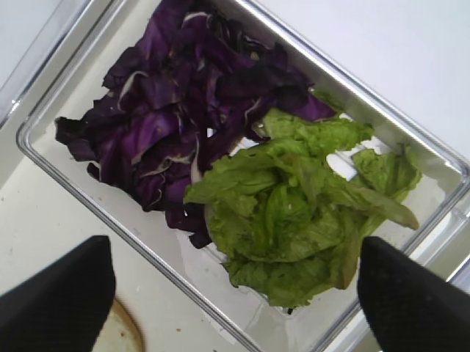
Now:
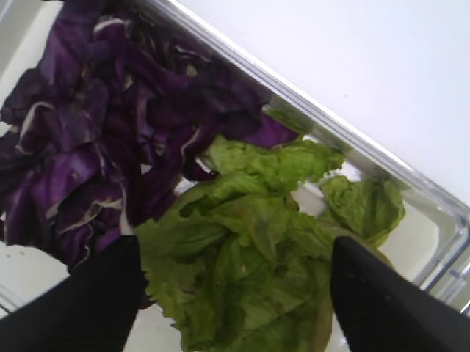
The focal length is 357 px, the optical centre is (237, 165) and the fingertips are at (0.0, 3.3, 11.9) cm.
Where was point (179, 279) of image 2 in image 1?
[235, 218]
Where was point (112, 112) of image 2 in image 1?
[192, 83]
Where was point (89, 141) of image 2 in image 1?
[175, 102]
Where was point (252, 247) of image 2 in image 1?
[299, 187]
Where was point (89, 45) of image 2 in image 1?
[177, 32]
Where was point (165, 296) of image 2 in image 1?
[219, 236]
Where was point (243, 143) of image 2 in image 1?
[291, 116]
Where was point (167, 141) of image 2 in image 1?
[229, 111]
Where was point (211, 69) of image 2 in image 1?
[272, 53]
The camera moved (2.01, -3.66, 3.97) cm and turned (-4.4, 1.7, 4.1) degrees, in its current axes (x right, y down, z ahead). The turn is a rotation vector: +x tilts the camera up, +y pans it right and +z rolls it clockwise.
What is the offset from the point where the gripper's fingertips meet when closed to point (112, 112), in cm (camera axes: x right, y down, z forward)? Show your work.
Same point in image 1: (192, 83)
Lens distortion: small
Without the rotation = (192, 83) rotated by (4.4, -1.7, -4.1) degrees = (173, 57)
Disparity in x = 173 - 112 = 61 px
Pixels from centre = 173 - 237 = -64 px
Depth = (focal length * move right - pixels from centre * move ahead) / disparity = (357 * 2.01 - (-64) * 3.97) / 61 = (717.57 - (-254.08)) / 61 = 971.65 / 61 = 15.9 cm
Right of the camera = (x - centre x) * depth / focal length = (112 - 237) * 15.9 / 357 = -5.6 cm
Down from the camera = (y - centre y) * depth / focal length = (112 - 165) * 15.9 / 357 = -2.4 cm
From the fingertips = (right, down, depth) - fingertips = (-5.6, -2.4, 15.9) - (0.0, 3.3, 11.9) = (-5.6, -5.7, 4.0) cm
Between the fingers? no
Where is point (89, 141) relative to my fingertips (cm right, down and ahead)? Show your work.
Same point in image 1: (175, 102)
Lens distortion: small
Without the rotation = (175, 102) rotated by (4.4, -1.7, -4.1) degrees = (157, 78)
Disparity in x = 157 - 89 = 68 px
Pixels from centre = 157 - 237 = -80 px
Depth = (focal length * move right - pixels from centre * move ahead) / disparity = (357 * 2.01 - (-80) * 3.97) / 68 = (717.57 - (-317.6)) / 68 = 1035.17 / 68 = 15.2 cm
Right of the camera = (x - centre x) * depth / focal length = (89 - 237) * 15.2 / 357 = -6.3 cm
Down from the camera = (y - centre y) * depth / focal length = (141 - 165) * 15.2 / 357 = -1.0 cm
From the fingertips = (right, down, depth) - fingertips = (-6.3, -1.0, 15.2) - (0.0, 3.3, 11.9) = (-6.3, -4.3, 3.3) cm
Between the fingers? no
